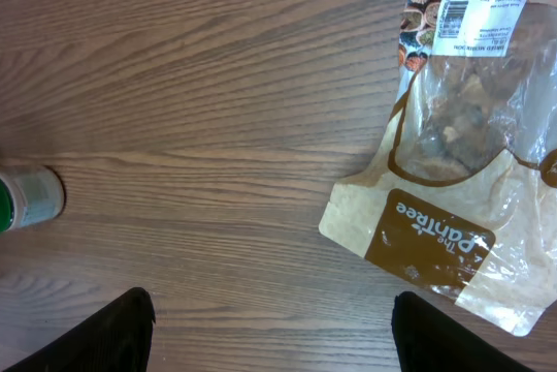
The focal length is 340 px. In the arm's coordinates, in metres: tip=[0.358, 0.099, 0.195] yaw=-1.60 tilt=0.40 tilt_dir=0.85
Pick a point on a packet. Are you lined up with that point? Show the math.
Packet: at (459, 212)
Where the gripper would land: (351, 192)
Offset right in the picture ≈ 0.071 m
Offset up in the picture ≈ -0.004 m
Picture right, in the arm's axes = (cos(yaw), sin(yaw)) = (cos(-1.60), sin(-1.60)) = (-0.029, -1.000)
Picture up, in the arm's axes = (-sin(yaw), cos(yaw)) = (1.000, -0.029)
Move = offset right × picture right + offset up × picture up = 0.071 × (-0.029, -1.000) + (-0.004) × (1.000, -0.029) = (-0.006, -0.071) m
Target = tip + move = (0.358, 0.099) + (-0.006, -0.071) = (0.352, 0.028) m
Distance to move = √((-0.006)² + (-0.071)²) = 0.071 m
Lined up (within 0.02 m)? 0.071 ≥ 0.02, so no
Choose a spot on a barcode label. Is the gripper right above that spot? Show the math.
Barcode label: at (477, 22)
Where the gripper would land: (351, 192)
Offset right in the picture ≈ 0.076 m
Offset up in the picture ≈ 0.116 m
Picture right, in the arm's axes = (cos(yaw), sin(yaw)) = (cos(-1.60), sin(-1.60)) = (-0.029, -1.000)
Picture up, in the arm's axes = (-sin(yaw), cos(yaw)) = (1.000, -0.029)
Move = offset right × picture right + offset up × picture up = 0.076 × (-0.029, -1.000) + 0.116 × (1.000, -0.029) = (0.114, -0.079) m
Target = tip + move = (0.358, 0.099) + (0.114, -0.079) = (0.472, 0.020) m
Distance to move = √(0.114² + (-0.079)²) = 0.139 m
Lined up (within 0.02 m)? 0.139 ≥ 0.02, so no
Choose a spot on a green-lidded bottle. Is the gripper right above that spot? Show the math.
Green-lidded bottle: at (7, 199)
Where the gripper would land: (351, 192)
Offset right in the picture ≈ -0.341 m
Offset up in the picture ≈ -0.026 m
Picture right, in the arm's axes = (cos(yaw), sin(yaw)) = (cos(-1.60), sin(-1.60)) = (-0.029, -1.000)
Picture up, in the arm's axes = (-sin(yaw), cos(yaw)) = (1.000, -0.029)
Move = offset right × picture right + offset up × picture up = -0.341 × (-0.029, -1.000) + (-0.026) × (1.000, -0.029) = (-0.016, 0.342) m
Target = tip + move = (0.358, 0.099) + (-0.016, 0.342) = (0.342, 0.441) m
Distance to move = √((-0.016)² + 0.342²) = 0.342 m
Lined up (within 0.02 m)? 0.342 ≥ 0.02, so no
